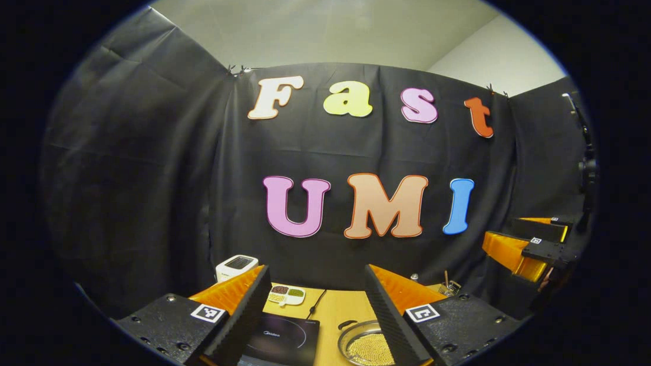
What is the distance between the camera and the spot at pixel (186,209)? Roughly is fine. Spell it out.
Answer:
Sixty-nine centimetres
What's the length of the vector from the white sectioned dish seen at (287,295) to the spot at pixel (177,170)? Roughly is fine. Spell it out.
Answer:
Seventy-seven centimetres
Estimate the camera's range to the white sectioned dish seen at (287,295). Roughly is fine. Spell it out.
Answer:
Sixty-six centimetres
